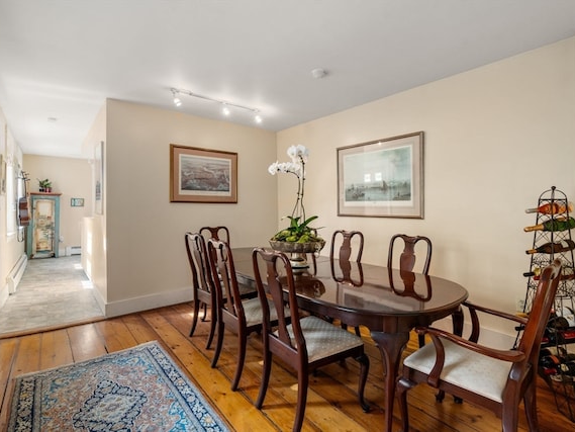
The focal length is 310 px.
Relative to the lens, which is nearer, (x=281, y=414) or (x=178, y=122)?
(x=281, y=414)

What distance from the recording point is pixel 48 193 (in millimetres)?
7632

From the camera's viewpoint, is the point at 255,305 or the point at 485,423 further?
the point at 255,305

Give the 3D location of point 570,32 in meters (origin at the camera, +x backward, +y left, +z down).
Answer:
(-2.12, -2.00, -1.29)

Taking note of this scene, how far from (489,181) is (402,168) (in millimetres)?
858

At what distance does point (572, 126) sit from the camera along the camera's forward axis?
7.16 feet

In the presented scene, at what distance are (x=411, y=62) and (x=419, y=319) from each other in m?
2.19

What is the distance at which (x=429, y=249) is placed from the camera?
2433mm

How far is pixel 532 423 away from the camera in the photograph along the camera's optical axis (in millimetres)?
1425

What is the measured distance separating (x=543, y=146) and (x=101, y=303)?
471 centimetres

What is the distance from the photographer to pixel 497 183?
8.39 feet

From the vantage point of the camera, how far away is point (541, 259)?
232cm

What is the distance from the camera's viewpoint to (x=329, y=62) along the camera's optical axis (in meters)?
2.63

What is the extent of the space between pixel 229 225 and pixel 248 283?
1.87m

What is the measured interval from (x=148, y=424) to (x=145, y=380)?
1.59 ft

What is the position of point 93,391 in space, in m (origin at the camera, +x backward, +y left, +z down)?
(-2.09, 1.28, 1.16)

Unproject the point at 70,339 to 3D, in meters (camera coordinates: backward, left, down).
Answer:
(-2.95, 2.02, 1.15)

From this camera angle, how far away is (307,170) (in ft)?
14.5

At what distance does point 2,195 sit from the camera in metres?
4.10

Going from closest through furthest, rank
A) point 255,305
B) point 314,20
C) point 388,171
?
point 314,20, point 255,305, point 388,171

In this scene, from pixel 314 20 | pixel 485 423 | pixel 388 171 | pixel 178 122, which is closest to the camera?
pixel 485 423

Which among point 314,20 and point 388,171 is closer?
point 314,20

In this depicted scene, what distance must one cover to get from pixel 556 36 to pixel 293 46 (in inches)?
75.5
